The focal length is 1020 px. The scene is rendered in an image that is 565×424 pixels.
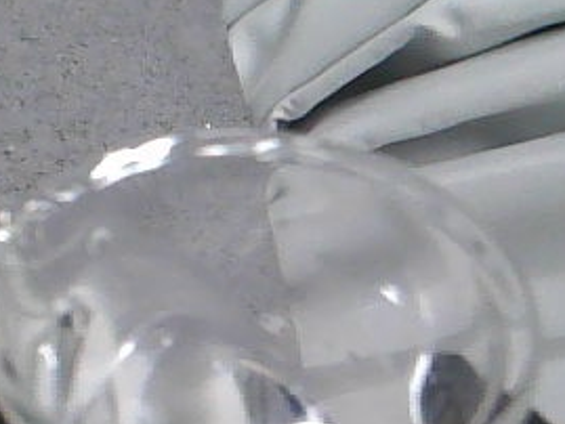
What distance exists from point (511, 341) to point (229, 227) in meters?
0.05

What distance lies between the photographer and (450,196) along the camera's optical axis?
0.56 metres

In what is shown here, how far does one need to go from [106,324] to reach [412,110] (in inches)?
17.18

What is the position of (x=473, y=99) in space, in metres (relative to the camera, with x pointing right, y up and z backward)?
(0.100, 0.059, -0.539)

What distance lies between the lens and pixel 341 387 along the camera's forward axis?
0.14 meters

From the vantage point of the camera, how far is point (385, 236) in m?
0.17

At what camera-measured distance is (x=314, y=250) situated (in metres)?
0.15

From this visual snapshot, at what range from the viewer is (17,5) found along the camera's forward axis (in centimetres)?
45.6

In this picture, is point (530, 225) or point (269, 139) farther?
point (530, 225)

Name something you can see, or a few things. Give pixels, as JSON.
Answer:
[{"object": "clear glass beaker", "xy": [261, 368]}]

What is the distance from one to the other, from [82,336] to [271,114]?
47.8cm

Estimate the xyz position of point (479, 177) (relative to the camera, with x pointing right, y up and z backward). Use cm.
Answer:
(10.5, 1.9, -54.8)

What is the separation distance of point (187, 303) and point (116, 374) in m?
0.01

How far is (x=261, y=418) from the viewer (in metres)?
0.14

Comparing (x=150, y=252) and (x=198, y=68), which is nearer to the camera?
(x=150, y=252)

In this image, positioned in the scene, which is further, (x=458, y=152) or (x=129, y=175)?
(x=458, y=152)

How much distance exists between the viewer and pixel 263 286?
150mm

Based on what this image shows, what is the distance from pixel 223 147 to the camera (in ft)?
0.56
